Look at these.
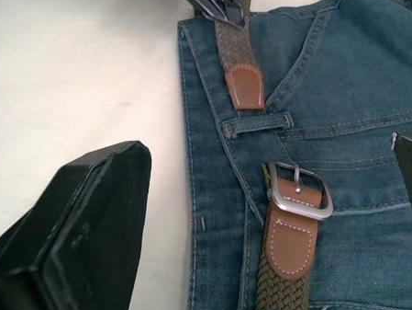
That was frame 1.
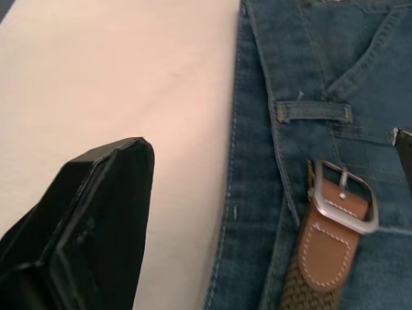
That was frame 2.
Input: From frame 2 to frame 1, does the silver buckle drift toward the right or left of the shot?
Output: left
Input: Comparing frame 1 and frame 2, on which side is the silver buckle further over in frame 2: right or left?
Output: right
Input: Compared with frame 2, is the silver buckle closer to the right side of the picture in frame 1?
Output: no
